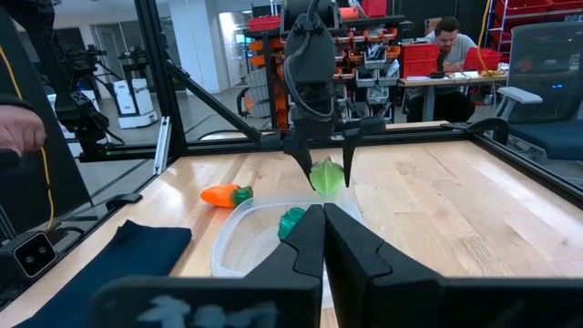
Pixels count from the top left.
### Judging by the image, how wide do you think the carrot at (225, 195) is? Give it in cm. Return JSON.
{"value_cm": 4.0}

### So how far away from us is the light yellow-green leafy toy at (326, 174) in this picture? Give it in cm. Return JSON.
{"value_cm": 44.5}

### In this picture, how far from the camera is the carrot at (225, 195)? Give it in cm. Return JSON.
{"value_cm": 50.1}

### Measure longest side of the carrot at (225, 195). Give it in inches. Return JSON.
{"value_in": 3.7}

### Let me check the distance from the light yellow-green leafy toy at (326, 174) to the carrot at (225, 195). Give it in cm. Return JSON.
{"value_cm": 17.9}

